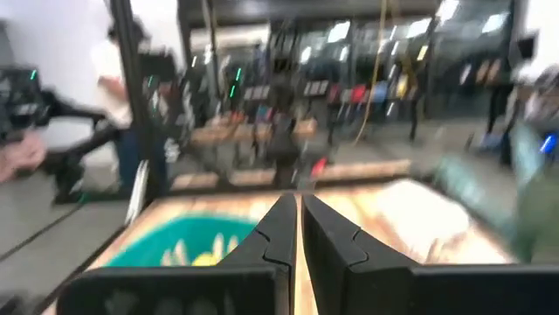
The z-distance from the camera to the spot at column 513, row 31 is 3.97 m.
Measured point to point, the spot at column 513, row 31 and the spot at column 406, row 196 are 4.96 m apart.
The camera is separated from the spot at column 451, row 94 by 4.50 m.
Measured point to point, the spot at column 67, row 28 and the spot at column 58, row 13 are 0.19 m apart.
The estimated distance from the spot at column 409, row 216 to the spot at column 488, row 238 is 0.16 m.
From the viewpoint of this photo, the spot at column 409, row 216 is 0.49 m away.
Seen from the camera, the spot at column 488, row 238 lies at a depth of 0.51 m.
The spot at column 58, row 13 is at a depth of 3.34 m.
